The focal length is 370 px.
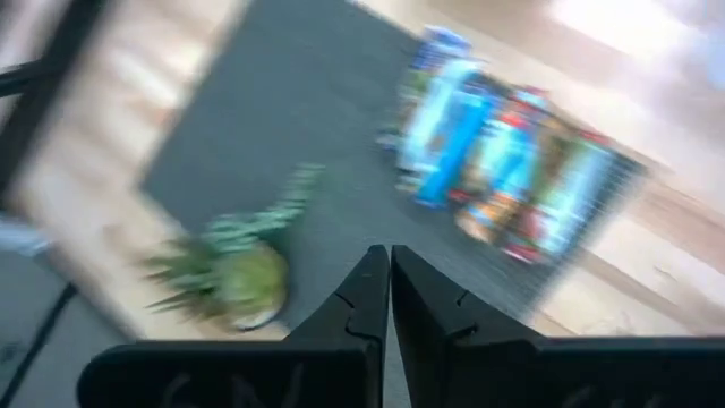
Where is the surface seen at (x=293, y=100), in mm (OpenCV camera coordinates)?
(-79, -119, 439)

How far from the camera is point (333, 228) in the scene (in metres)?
0.415

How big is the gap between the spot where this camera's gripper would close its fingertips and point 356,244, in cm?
29.9

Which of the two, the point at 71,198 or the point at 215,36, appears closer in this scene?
the point at 215,36

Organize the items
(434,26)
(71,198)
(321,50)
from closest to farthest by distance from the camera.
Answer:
(434,26)
(321,50)
(71,198)

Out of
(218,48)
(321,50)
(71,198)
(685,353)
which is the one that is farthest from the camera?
(71,198)

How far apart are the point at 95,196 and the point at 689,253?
70.0 cm

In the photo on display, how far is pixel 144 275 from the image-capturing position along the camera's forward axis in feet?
1.603

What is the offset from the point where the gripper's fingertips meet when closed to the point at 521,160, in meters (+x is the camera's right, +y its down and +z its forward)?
(0.140, -0.056, 0.233)

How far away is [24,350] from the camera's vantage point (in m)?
1.709

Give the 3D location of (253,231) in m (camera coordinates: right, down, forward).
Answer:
(-0.112, 0.033, 0.387)

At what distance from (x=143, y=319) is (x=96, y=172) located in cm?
22.1

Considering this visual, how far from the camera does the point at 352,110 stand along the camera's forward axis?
16.42 inches

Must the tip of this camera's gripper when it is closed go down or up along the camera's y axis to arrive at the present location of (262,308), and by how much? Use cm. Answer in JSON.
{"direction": "down", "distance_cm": 8.8}

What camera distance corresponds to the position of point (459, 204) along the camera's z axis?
14.85 inches

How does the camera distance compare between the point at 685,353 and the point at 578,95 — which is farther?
the point at 578,95

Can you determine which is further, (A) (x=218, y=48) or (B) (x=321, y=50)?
(A) (x=218, y=48)

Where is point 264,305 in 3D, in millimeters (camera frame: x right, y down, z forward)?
(-93, 102, 357)

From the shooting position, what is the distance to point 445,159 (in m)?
0.362

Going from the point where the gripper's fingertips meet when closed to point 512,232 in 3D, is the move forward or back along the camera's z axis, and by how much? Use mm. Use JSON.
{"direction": "forward", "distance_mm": 238}

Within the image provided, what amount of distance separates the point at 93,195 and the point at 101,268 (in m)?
0.105

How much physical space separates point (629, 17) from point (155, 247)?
1.944ft

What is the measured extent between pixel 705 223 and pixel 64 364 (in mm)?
2216

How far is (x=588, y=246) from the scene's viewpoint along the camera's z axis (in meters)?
0.342

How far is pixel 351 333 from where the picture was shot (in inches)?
2.34

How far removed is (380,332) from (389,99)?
1.213 feet

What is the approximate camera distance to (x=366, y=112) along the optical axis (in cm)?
41.2
